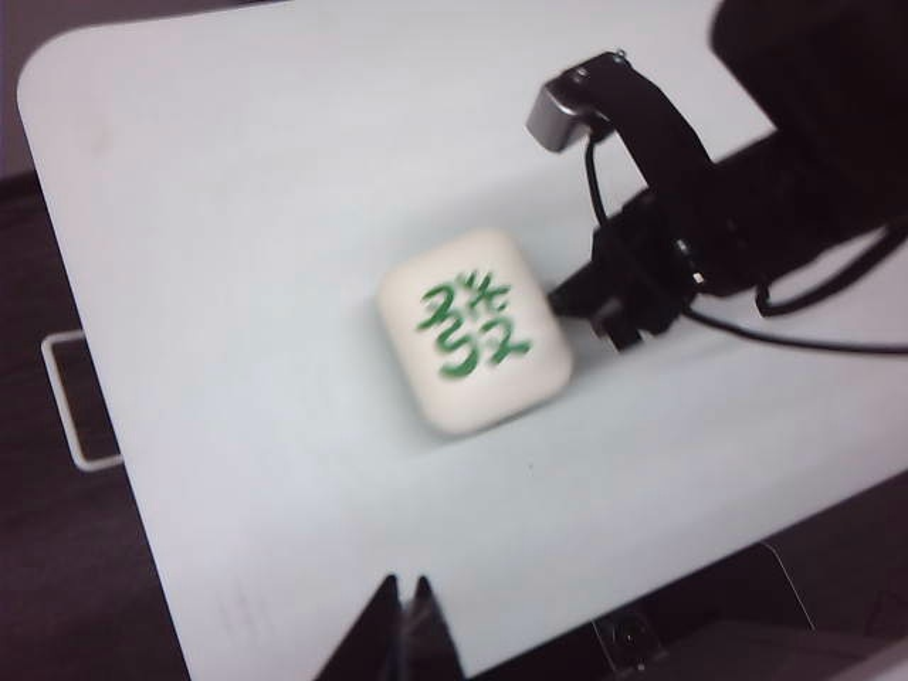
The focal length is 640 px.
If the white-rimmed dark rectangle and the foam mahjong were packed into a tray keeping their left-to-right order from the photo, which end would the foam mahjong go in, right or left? Right
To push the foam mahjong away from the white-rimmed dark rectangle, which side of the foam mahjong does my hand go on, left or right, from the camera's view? Left
